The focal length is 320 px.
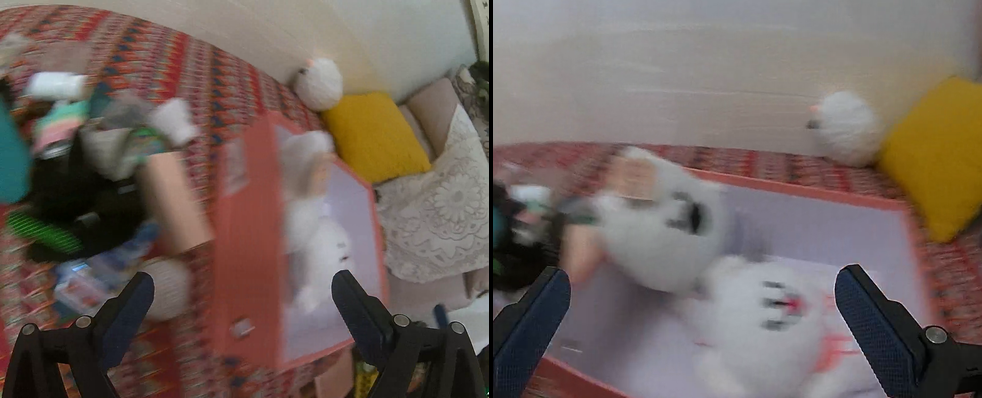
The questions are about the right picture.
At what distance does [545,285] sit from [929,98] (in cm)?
90.1

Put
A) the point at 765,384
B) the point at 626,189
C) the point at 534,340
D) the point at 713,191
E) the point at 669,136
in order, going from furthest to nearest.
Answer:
the point at 669,136 > the point at 713,191 > the point at 626,189 > the point at 765,384 > the point at 534,340

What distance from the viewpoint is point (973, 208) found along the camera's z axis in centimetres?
52.2

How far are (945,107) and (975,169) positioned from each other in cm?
20.5

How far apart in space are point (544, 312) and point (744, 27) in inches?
31.45

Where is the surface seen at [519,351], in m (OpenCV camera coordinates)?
(-0.058, 0.043, 0.066)

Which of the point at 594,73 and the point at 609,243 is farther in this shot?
the point at 594,73

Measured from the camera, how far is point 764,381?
0.260m

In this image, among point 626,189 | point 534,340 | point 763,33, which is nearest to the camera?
point 534,340

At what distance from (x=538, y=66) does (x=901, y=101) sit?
1087mm

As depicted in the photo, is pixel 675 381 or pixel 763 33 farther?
pixel 763 33

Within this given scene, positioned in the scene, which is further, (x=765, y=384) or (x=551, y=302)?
(x=765, y=384)

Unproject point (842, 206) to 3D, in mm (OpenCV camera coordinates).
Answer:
(139, 11, 411)

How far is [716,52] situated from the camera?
76.5cm

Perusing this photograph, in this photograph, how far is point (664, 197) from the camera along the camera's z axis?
1.086 feet

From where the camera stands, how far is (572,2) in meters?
0.697

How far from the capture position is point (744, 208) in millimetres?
442

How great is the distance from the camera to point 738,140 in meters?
0.887

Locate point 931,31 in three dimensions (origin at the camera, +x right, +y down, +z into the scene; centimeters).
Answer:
(54.6, -43.8, 67.4)

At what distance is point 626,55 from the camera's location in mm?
779

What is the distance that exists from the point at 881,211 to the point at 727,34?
1.935 feet

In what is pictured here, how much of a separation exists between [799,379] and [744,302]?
0.095 m

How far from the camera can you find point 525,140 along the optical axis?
933mm
